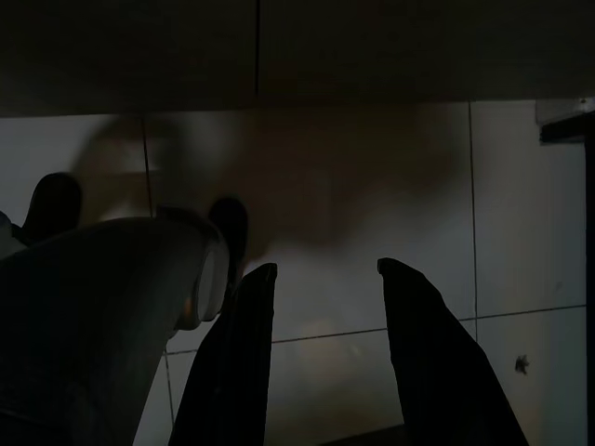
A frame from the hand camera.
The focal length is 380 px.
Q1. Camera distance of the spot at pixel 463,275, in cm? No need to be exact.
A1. Its depth is about 66 centimetres.

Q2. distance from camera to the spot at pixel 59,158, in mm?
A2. The camera is 566 millimetres from the spot at pixel 59,158.

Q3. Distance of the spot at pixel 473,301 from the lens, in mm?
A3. About 661 millimetres from the camera.

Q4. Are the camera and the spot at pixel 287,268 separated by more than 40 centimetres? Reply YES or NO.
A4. YES

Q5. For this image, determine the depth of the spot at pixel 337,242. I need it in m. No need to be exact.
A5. About 0.62 metres.

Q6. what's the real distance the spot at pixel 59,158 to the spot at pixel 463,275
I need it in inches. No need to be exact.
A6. roughly 27 inches

